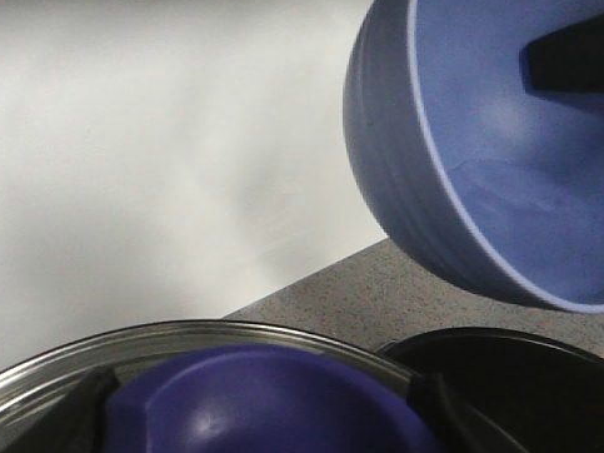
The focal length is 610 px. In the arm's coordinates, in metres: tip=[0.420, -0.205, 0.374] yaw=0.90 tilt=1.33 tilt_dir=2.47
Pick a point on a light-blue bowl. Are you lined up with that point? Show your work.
Light-blue bowl: pixel (522, 193)
Going straight down, the gripper lands at: (263, 415)
Error right in the picture ≈ 0.107 m
Error up in the picture ≈ 0.141 m
Picture right, in the arm's axes = (cos(yaw), sin(yaw)) = (cos(0.90), sin(0.90)) = (0.622, 0.783)
Picture up, in the arm's axes = (-sin(yaw), cos(yaw)) = (-0.783, 0.622)
Move = error right × picture right + error up × picture up = 0.107 × (0.622, 0.783) + 0.141 × (-0.783, 0.622) = (-0.044, 0.171) m
New position = tip + move = (0.420, -0.205) + (-0.044, 0.171) = (0.376, -0.034) m
Length of the move = √((-0.044)² + 0.171²) = 0.177 m
Lined up (within 0.02 m)? 0.177 ≥ 0.02, so no
